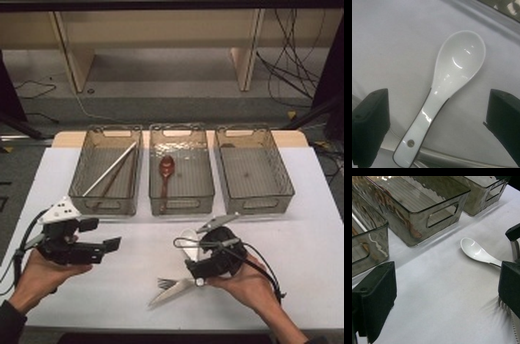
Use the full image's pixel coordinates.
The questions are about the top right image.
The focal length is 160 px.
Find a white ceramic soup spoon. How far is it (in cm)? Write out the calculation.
Pixel: (444, 86)
Opposite edges: (405, 167), (473, 32)
Apparent size = sqrt((473 - 405)^2 + (167 - 32)^2) = 151 px
Physical size: about 13.4 cm
Distance from the camera = focal length * physical size / apparent size = 160 * 13.4 / 151 = 14.2 cm
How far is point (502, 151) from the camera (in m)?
0.137
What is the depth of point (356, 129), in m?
0.065
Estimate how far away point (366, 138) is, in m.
0.067
